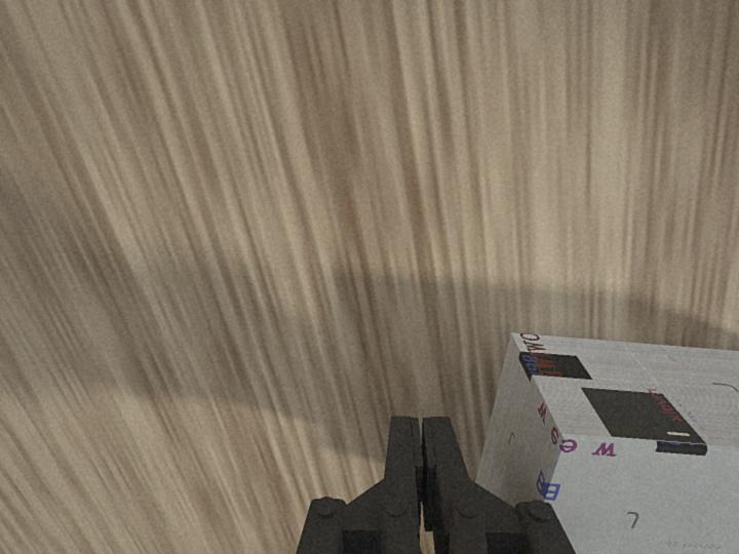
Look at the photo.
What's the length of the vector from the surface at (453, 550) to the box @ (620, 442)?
approximately 4cm

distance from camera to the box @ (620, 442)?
approximately 9cm

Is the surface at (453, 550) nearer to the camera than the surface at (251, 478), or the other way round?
the surface at (453, 550)

